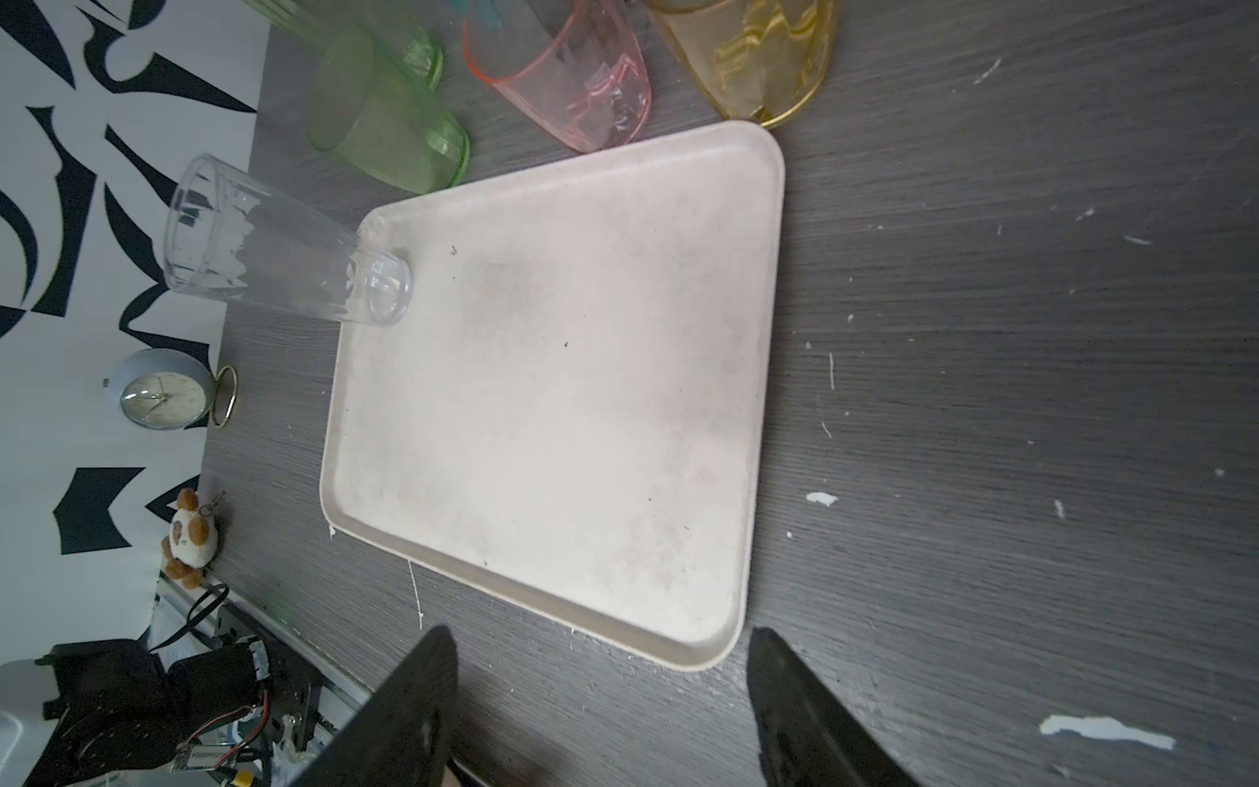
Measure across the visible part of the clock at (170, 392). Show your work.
True size ≈ 9.0 cm
Edges: (166, 430), (176, 350)
Size in pixels = √((176 - 166)² + (430 - 350)²) = 81 px
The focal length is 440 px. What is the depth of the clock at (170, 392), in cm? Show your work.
Depth = focal length · true size / size in pixels = 440 · 9.0 / 81 = 48.9 cm
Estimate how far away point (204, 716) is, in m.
0.366
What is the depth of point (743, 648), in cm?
22.0
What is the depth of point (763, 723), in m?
0.087
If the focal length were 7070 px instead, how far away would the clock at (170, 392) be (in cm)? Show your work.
Depth = focal length · true size / size in pixels = 7070 · 9.0 / 81 = 785.6 cm
